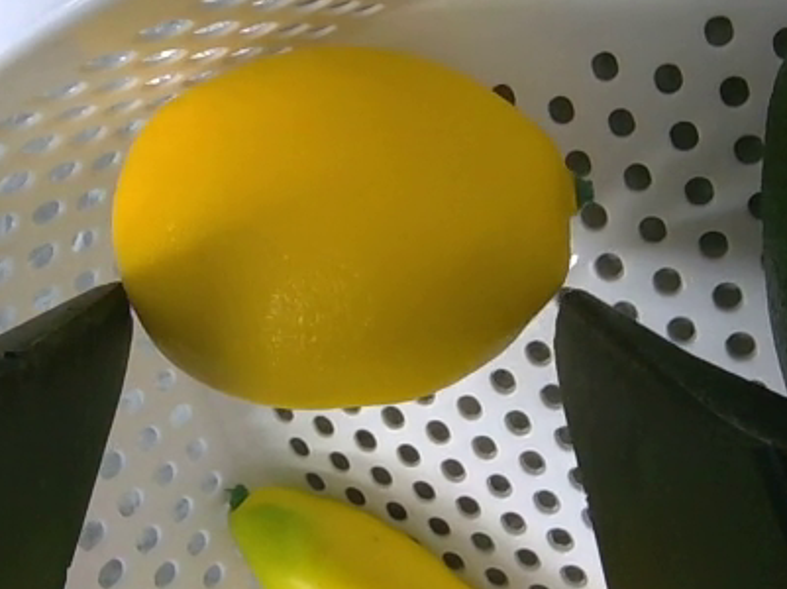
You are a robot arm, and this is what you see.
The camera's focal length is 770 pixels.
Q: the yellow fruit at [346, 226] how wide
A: 8 cm
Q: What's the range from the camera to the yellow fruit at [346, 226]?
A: 13 cm
